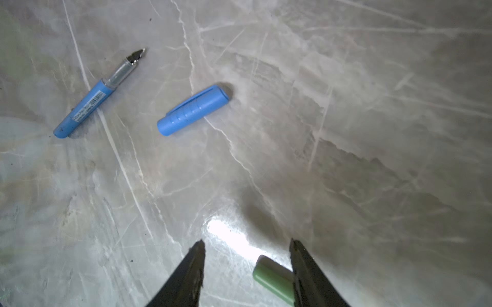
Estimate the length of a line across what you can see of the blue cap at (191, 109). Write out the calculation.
True size ≈ 5.7 cm
Edges: (158, 129), (224, 91)
Size in the image = √((224 - 158)² + (129 - 91)²) = 76 px
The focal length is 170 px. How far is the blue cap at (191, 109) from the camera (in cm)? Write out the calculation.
Distance = focal length · true size / size in the image = 170 · 5.7 / 76 = 12.8 cm
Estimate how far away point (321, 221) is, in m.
0.110
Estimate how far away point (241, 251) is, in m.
0.125
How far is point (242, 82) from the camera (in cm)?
12.5
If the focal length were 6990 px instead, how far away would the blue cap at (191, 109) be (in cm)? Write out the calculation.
Distance = focal length · true size / size in the image = 6990 · 5.7 / 76 = 524.2 cm
